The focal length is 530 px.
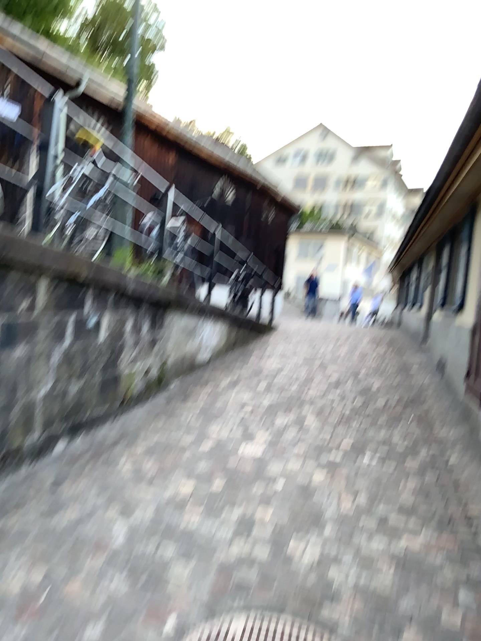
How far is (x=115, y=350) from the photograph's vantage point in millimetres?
4258

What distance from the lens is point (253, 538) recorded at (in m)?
2.62

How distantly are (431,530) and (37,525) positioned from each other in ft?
6.68

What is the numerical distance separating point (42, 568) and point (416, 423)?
3468 mm

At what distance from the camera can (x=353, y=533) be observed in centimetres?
276

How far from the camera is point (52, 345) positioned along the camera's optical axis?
3.39 m

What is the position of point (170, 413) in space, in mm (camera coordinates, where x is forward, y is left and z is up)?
(4422, 573, -826)

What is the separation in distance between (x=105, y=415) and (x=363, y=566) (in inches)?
93.8

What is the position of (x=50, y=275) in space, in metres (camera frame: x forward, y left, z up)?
(3.29, 1.17, 0.23)

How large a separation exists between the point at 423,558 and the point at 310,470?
1.02m

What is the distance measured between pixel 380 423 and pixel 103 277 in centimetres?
264

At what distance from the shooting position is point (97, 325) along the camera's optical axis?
3938 mm

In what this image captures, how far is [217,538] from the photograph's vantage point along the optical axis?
8.48 feet

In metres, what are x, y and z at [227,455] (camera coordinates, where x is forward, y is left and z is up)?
(3.64, 0.08, -0.97)

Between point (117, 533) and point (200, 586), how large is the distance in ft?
1.76

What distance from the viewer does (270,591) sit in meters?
2.22

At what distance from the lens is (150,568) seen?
7.56 feet

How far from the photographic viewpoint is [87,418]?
3.94 metres
